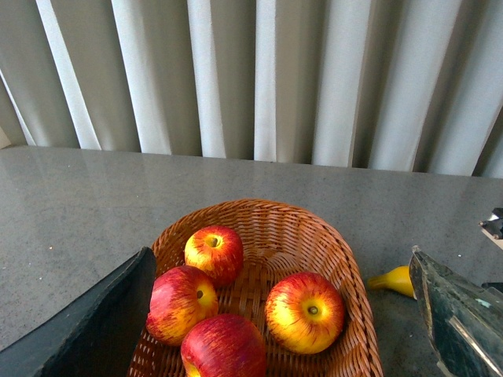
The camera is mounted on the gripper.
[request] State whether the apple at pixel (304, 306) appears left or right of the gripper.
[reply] The apple at pixel (304, 306)? right.
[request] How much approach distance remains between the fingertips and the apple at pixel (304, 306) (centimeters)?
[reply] Looks like 11.7 cm.
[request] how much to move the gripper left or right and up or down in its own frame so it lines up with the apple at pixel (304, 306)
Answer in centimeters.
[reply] Go 4.0 cm right and 16.3 cm down.
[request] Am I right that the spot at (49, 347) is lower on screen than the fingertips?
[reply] Yes.
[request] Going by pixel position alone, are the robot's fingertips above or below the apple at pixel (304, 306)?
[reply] The robot's fingertips appear above the apple at pixel (304, 306) in the frame.
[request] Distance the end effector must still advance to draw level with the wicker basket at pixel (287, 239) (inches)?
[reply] 10.3 in in the pointing direction.
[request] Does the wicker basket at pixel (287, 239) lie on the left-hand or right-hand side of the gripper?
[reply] Going by the photo, right.
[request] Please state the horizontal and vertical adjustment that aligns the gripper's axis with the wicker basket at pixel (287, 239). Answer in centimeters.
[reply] It's 4.2 cm right and 20.1 cm down.
